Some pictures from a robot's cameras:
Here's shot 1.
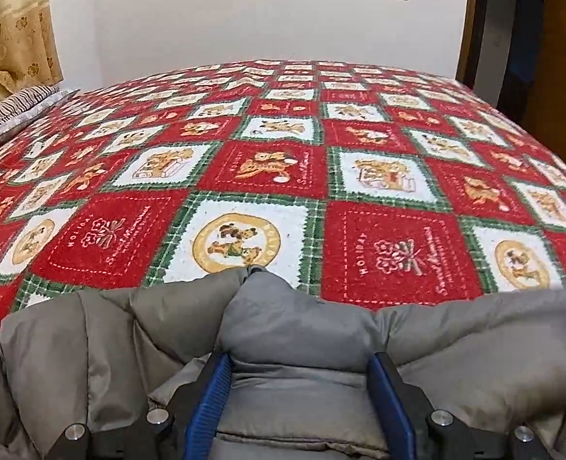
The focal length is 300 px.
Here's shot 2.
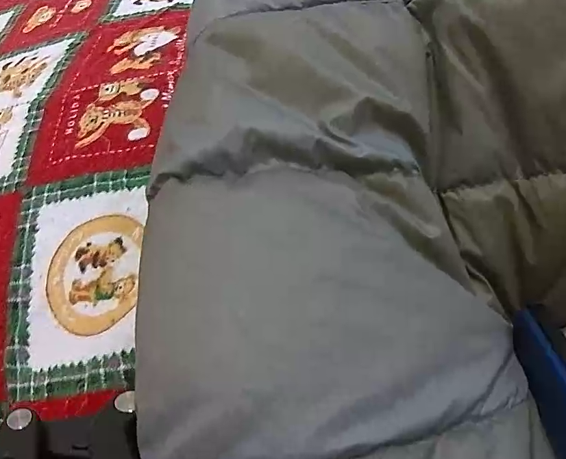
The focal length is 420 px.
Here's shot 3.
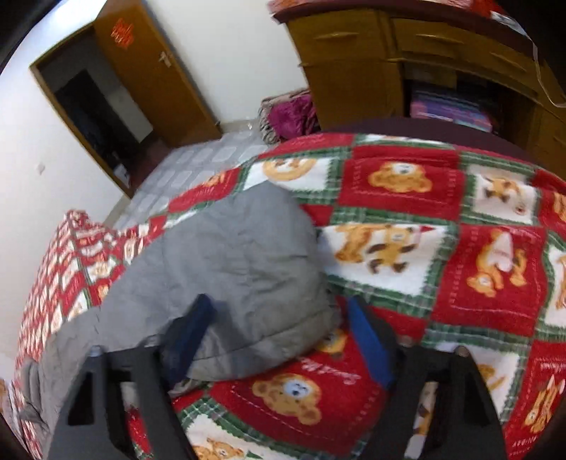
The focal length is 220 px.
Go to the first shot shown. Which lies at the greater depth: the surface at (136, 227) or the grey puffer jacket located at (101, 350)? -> the surface at (136, 227)
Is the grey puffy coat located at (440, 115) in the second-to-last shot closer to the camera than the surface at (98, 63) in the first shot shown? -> yes
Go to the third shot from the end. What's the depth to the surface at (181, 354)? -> roughly 10.4 cm
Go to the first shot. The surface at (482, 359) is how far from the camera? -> roughly 8.7 cm
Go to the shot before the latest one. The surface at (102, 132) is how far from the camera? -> roughly 19.9 cm
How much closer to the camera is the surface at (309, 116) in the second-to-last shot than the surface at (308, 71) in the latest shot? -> 41.7 cm
